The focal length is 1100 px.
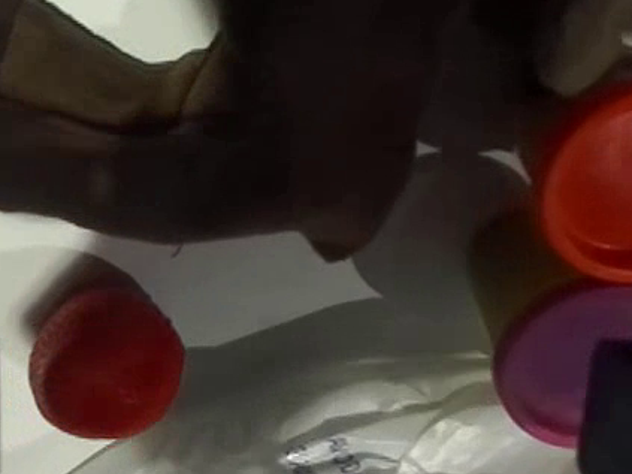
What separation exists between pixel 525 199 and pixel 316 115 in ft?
0.347

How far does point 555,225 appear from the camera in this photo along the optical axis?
26.5 cm

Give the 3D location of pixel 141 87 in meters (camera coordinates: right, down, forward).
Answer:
(-0.041, -0.036, 0.258)

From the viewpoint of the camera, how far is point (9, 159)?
248 mm

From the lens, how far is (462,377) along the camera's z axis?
0.331 m

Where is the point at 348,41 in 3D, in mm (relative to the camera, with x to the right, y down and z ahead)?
(6, -41, 234)

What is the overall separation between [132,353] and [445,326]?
103 millimetres

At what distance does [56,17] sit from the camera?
0.850 ft

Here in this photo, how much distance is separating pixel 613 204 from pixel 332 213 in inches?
2.44

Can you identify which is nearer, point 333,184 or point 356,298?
point 333,184

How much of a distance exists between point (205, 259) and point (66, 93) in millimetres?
91

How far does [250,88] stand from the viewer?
9.65 inches

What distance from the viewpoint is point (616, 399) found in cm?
16.1

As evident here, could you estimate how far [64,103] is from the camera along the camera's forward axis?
0.254m

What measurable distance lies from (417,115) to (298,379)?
0.123 meters

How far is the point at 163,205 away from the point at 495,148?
11.0 centimetres

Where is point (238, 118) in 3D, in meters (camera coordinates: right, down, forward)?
(-0.018, -0.027, 0.250)

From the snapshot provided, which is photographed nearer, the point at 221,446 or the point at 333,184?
the point at 333,184

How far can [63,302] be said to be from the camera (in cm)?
33.0

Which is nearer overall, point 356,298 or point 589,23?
point 589,23

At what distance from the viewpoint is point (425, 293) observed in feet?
1.136
